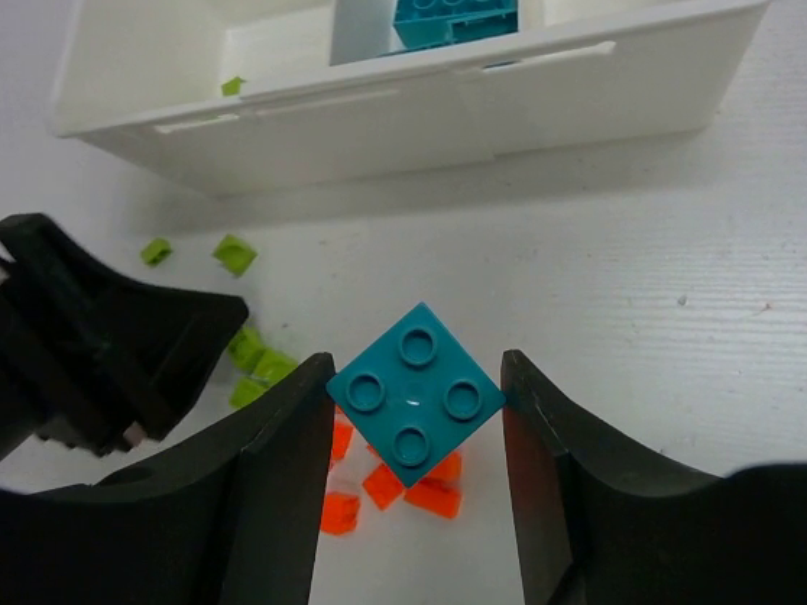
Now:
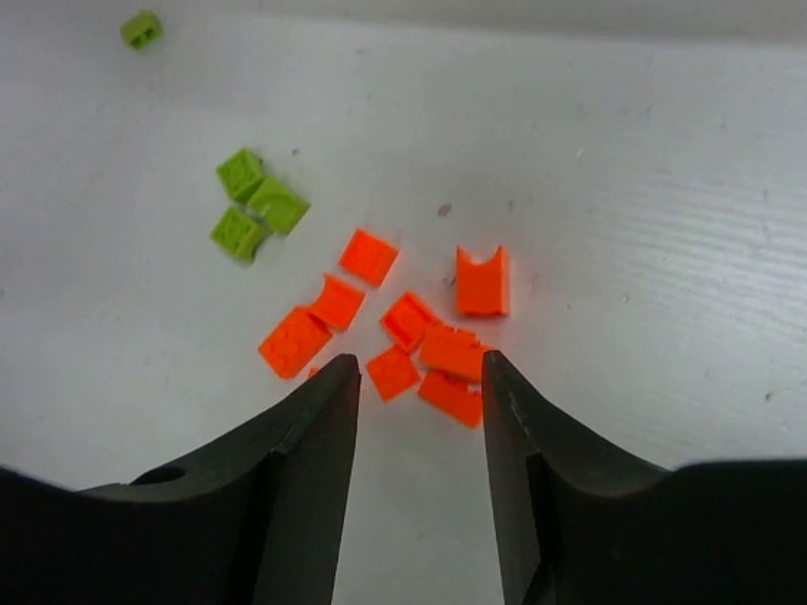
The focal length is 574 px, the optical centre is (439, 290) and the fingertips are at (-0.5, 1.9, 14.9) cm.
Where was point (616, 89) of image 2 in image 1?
[509, 241]
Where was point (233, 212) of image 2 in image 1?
[244, 381]
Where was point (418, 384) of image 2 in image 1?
[404, 491]
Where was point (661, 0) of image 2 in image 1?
[529, 174]
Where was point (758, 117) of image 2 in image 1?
[612, 246]
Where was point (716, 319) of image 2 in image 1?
[614, 400]
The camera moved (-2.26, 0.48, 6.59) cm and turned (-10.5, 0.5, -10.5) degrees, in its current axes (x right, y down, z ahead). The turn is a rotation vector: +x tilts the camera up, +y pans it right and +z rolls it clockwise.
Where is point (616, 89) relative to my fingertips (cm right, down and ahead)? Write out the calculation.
Match in image 1: (509, 241)
Lens distortion: small
Corrected for the turn = (509, 241) rotated by (10.5, -0.5, 10.5) degrees = (524, 147)
Disparity in x = 524 − 616 = -92 px
Pixels from centre = 524 − 439 = 85 px
Depth = (focal length × move right − pixels from centre × move ahead) / disparity = (574 × (-2.26) − 85 × 6.59) / (-92) = (-1297.24 − 560.15) / (-92) = -1857.39 / (-92) = 20.2 cm
Right of the camera = (x − centre x) × depth / focal length = (616 − 439) × 20.2 / 574 = 6.2 cm
Down from the camera = (y − centre y) × depth / focal length = (89 − 290) × 20.2 / 574 = -7.1 cm
From the fingertips = (right, down, depth) − fingertips = (6.2, -7.1, 20.2) − (-0.5, 1.9, 14.9) = (6.7, -9.0, 5.3) cm
Between the fingers? no
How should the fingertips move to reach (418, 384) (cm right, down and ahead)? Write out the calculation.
Match in image 1: (404, 491)
Lens distortion: small
Corrected for the turn = (404, 491) rotated by (10.5, -0.5, 10.5) degrees = (375, 370)
Disparity in x = 375 − 418 = -43 px
Pixels from centre = 375 − 439 = -64 px
Depth = (focal length × move right − pixels from centre × move ahead) / disparity = (574 × (-2.26) − (-64) × 6.59) / (-43) = (-1297.24 − (-421.76)) / (-43) = -875.48 / (-43) = 20.4 cm
Right of the camera = (x − centre x) × depth / focal length = (418 − 439) × 20.4 / 574 = -0.7 cm
Down from the camera = (y − centre y) × depth / focal length = (384 − 290) × 20.4 / 574 = 3.3 cm
From the fingertips = (right, down, depth) − fingertips = (-0.7, 3.3, 20.4) − (-0.5, 1.9, 14.9) = (-0.2, 1.4, 5.5) cm
Between the fingers? no
